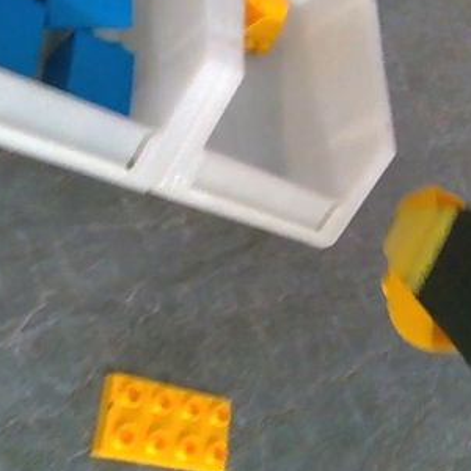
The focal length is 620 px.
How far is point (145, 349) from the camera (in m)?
0.283
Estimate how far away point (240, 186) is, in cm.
30.0
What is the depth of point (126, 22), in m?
0.287
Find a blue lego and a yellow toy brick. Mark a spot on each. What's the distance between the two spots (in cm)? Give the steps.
Blue lego: pixel (91, 68), depth ≈ 27.7 cm
Yellow toy brick: pixel (154, 424), depth ≈ 26.2 cm
Offset across the image ≈ 15.7 cm
Depth offset = 27.7 - 26.2 = 1.5 cm
Distance = √(offset across the image² + depth offset²) = √(15.7² + 1.5²) = 15.8 cm
